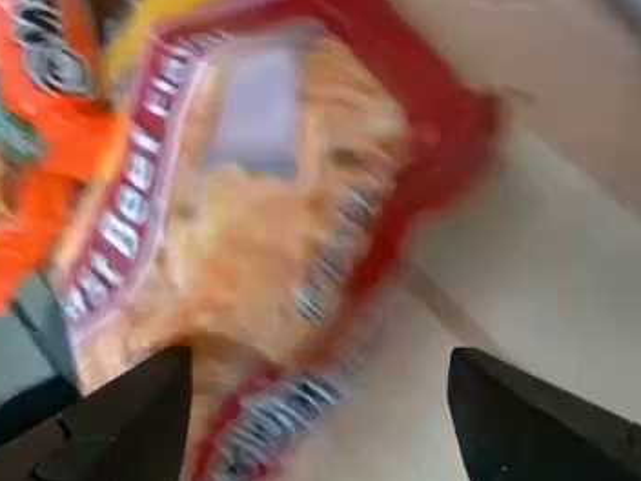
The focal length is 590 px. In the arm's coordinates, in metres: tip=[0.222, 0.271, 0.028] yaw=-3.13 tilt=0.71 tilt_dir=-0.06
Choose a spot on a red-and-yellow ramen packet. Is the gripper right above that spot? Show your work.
Red-and-yellow ramen packet: pixel (308, 130)
Going straight down, the gripper lands at: (322, 368)
Gap right in the image ≈ 0.000 m
Gap up in the image ≈ 0.043 m
Image right, in the arm's axes = (cos(yaw), sin(yaw)) = (cos(-3.13), sin(-3.13)) = (-1.000, -0.012)
Image up, in the arm's axes = (-sin(yaw), cos(yaw)) = (0.012, -1.000)
Move = gap right × image right + gap up × image up = 0.000 × (-1.000, -0.012) + 0.043 × (0.012, -1.000) = (0.001, -0.043) m
New position = tip + move = (0.222, 0.271) + (0.001, -0.043) = (0.223, 0.228) m
Length of the move = √(0.001² + (-0.043)²) = 0.043 m
Lined up (within 0.02 m)? 0.043 ≥ 0.02, so no
